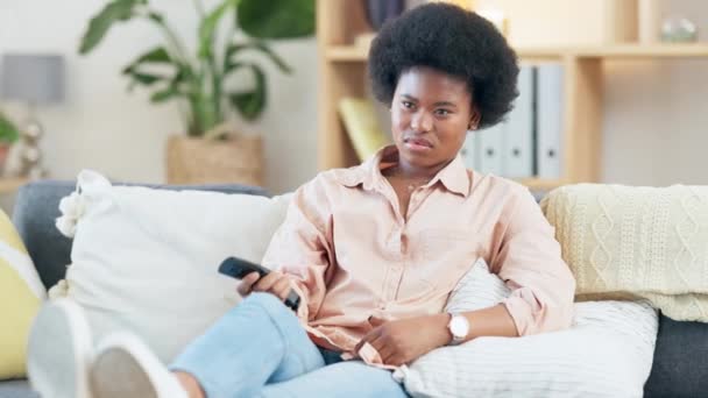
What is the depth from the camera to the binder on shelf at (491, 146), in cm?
594.1
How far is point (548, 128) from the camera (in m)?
5.817
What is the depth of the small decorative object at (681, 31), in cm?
555.6
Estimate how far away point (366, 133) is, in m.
6.175
